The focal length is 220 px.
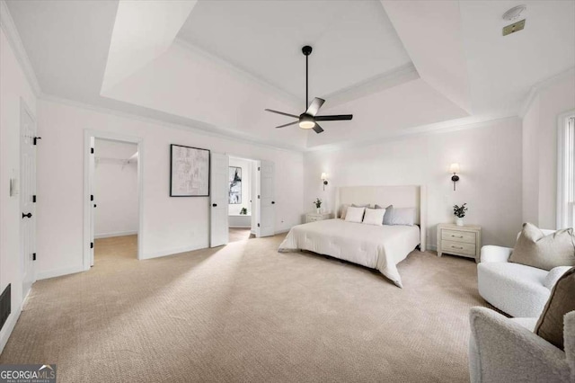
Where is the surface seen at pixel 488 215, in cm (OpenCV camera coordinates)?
(371, 44, 410)

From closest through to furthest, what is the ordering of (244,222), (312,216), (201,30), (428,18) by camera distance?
(428,18) < (201,30) < (312,216) < (244,222)

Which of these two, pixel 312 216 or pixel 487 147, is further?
pixel 312 216

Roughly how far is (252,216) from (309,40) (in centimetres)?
446

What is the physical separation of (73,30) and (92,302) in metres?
2.69

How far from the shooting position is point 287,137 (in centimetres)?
578

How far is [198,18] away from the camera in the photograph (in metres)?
2.82

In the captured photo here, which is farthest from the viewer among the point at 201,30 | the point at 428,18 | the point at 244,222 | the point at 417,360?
the point at 244,222

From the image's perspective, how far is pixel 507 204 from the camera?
3916mm

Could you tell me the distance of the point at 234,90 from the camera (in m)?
4.26

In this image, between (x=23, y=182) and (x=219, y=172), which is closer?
(x=23, y=182)

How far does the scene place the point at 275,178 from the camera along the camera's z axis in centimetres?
641

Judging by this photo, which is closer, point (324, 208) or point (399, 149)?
point (399, 149)

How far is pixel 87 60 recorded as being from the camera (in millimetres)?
2359

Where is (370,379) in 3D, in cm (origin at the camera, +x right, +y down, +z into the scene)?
(55, 124, 146)

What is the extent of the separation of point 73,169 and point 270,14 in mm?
3622

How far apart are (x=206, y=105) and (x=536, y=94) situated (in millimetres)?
4917

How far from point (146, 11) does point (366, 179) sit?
5129 millimetres

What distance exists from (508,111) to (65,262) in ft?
24.1

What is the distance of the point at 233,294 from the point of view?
2670mm

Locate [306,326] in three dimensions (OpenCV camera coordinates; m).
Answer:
(0.18, 1.24, 2.03)

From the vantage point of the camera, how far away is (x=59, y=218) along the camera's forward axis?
3.26 metres

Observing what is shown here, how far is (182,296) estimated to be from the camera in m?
2.61
